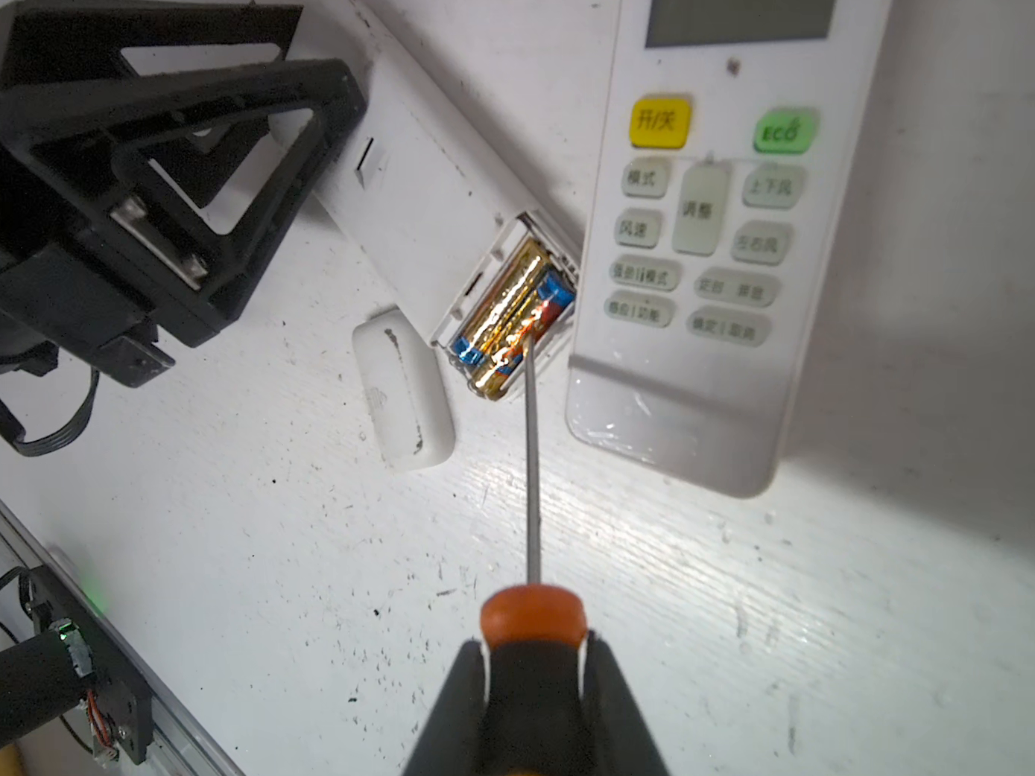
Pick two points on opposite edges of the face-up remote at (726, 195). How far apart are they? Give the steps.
Actual size ≈ 5.1 cm
Edge pixels: (600, 164), (835, 222)
Apparent size = √((835 - 600)² + (222 - 164)²) = 242 px
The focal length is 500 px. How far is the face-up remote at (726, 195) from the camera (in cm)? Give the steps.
Depth = focal length × actual size / apparent size = 500 × 5.1 / 242 = 10.5 cm
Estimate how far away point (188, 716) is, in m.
0.345
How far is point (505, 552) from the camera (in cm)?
17.5
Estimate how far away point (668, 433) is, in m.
0.121
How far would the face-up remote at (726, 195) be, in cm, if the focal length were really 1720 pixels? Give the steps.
Depth = focal length × actual size / apparent size = 1720 × 5.1 / 242 = 36.2 cm
